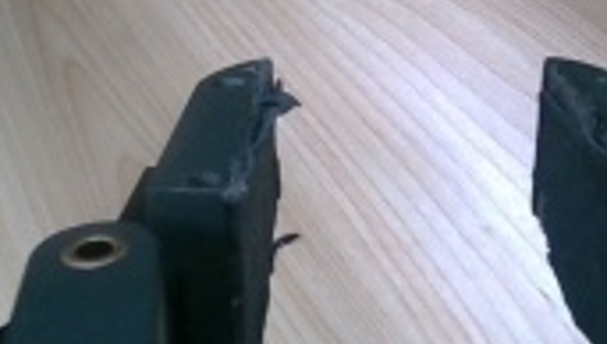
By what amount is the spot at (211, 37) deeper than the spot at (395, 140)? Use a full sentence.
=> Compared with the spot at (395, 140), the spot at (211, 37) is farther from the lens by 1.8 inches.
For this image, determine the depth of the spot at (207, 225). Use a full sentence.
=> The spot at (207, 225) has a depth from the camera of 2.9 inches.
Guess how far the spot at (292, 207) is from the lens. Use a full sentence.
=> The depth at the spot at (292, 207) is 10.0 inches.
